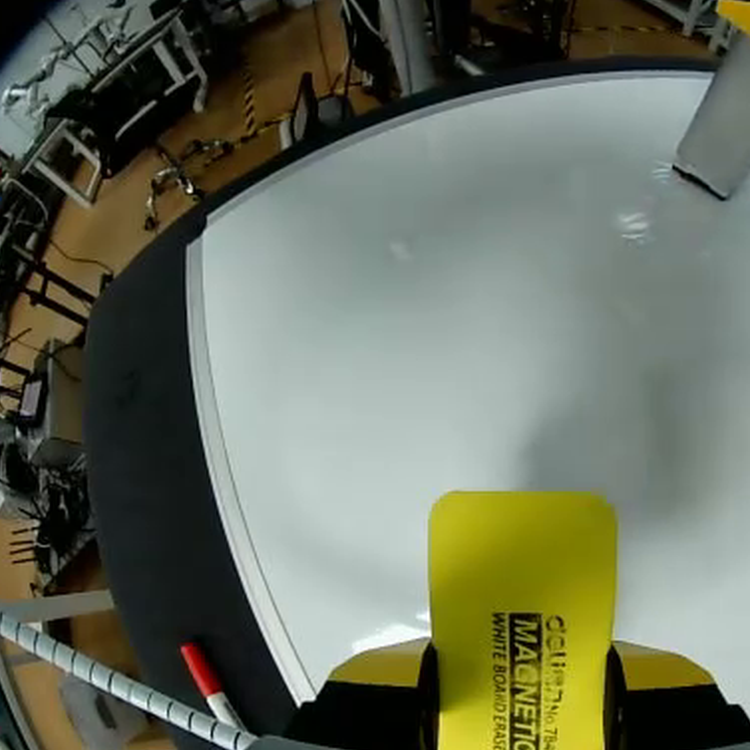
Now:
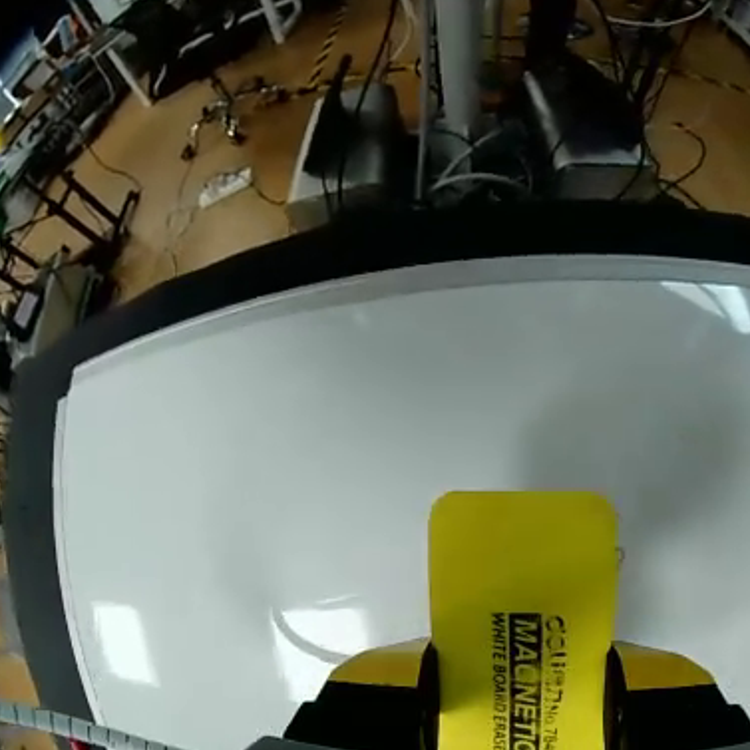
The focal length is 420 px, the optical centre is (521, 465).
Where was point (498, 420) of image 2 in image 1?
[617, 125]
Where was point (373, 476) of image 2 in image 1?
[558, 152]
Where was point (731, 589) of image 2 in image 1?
out of view
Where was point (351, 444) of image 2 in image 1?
[536, 143]
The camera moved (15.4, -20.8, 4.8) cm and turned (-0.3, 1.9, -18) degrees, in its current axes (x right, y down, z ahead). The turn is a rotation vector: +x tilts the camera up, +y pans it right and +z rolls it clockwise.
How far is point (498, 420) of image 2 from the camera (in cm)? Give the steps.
Same point in image 1: (617, 125)
Lens distortion: too large to triangulate
Depth by eye ≈ 19.3 cm
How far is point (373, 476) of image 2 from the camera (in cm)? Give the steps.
Same point in image 1: (558, 152)
Lens distortion: too large to triangulate
Depth by eye ≈ 18.6 cm
